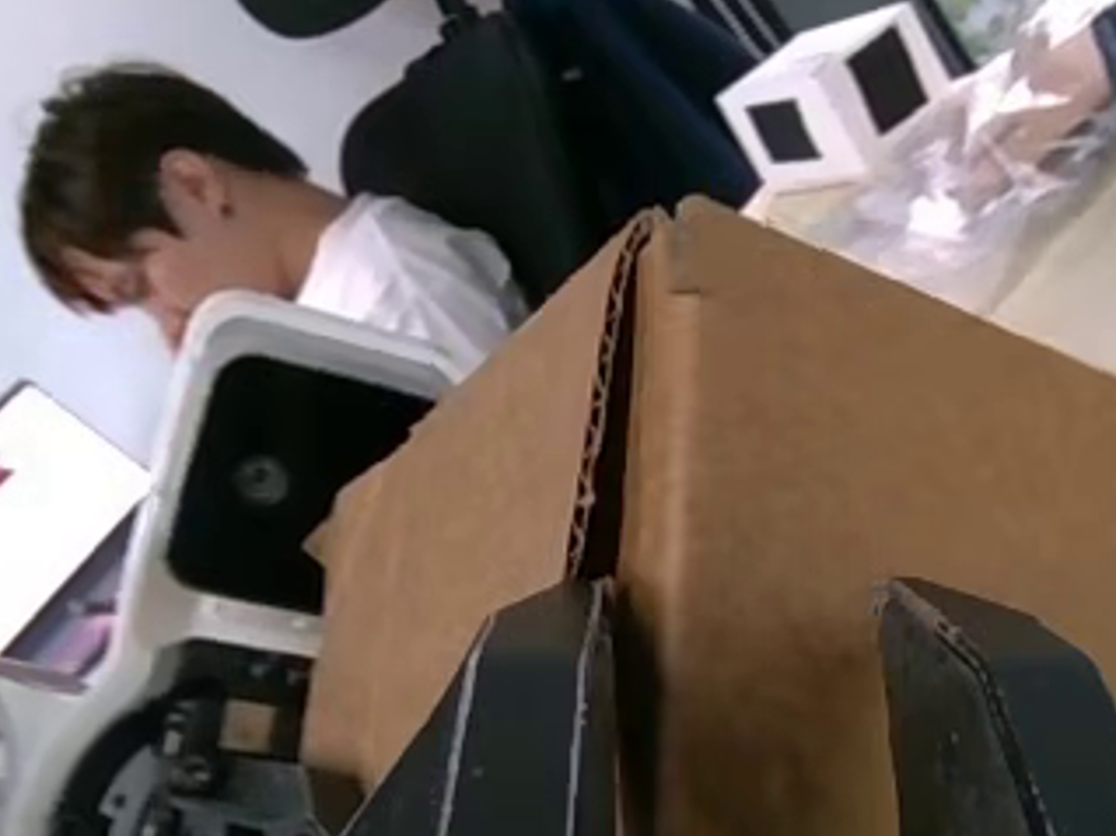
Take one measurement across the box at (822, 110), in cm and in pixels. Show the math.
True span ≈ 12.0 cm
Edges: (751, 155), (929, 44)
Apparent span = √((929 − 751)² + (155 − 44)²) = 210 px
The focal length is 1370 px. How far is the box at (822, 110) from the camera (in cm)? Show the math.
Distance from the camera = focal length × true span / apparent span = 1370 × 12.0 / 210 = 78.3 cm
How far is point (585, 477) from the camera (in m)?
0.11
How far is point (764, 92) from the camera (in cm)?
78.1
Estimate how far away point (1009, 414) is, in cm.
12.3
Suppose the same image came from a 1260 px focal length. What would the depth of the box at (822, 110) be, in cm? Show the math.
Distance from the camera = focal length × true span / apparent span = 1260 × 12.0 / 210 = 72.0 cm
